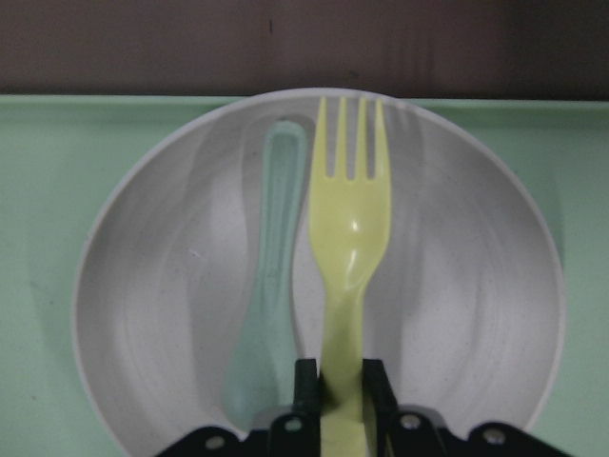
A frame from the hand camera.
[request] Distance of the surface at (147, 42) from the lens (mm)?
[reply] approximately 175 millimeters
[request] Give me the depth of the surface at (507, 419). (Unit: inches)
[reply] approximately 8.1 inches
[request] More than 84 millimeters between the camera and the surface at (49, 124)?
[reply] yep
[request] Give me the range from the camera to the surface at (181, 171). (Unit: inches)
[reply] approximately 6.8 inches
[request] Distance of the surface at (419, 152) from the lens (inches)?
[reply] approximately 6.9 inches
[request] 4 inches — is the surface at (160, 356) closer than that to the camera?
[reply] nope
